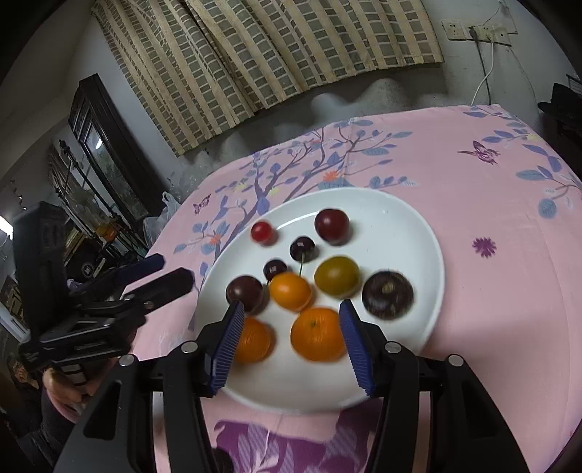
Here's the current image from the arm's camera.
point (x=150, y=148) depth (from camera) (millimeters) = 1243
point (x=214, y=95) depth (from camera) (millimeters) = 760
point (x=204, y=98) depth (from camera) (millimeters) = 766
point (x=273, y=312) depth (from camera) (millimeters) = 223
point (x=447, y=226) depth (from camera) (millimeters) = 194
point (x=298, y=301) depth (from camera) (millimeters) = 197
